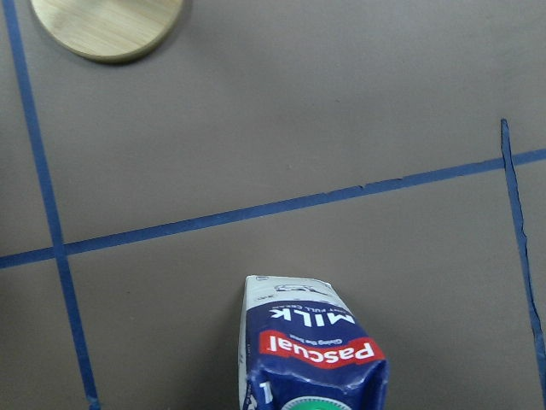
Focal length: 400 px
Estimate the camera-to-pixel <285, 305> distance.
23.1cm.
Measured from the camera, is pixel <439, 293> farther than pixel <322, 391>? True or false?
True.
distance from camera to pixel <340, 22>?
34.5cm.
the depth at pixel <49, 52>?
33.4cm.
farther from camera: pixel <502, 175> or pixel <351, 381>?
Pixel <502, 175>.
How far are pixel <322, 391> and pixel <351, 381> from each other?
1.3cm.
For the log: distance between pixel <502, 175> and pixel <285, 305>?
24.9cm.
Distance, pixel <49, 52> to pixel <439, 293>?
39.8cm.
